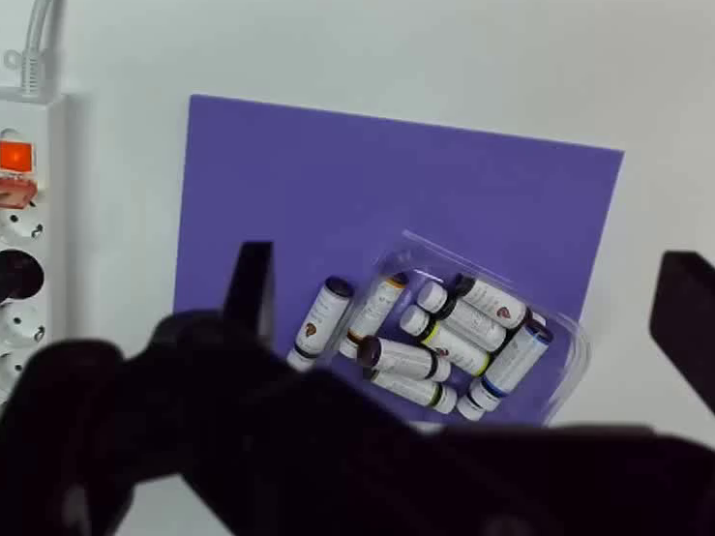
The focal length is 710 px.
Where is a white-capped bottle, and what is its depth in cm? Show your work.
Location: (436, 339)
Edge pixels: (402, 314), (485, 369)
Size in pixels = sqrt((485 - 402)^2 + (369 - 314)^2) = 100 px
True size: about 7.9 cm
Depth = focal length * true size / size in pixels = 710 * 7.9 / 100 = 56.1 cm
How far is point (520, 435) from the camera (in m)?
0.096
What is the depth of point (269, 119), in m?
0.514
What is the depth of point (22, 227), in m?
0.502
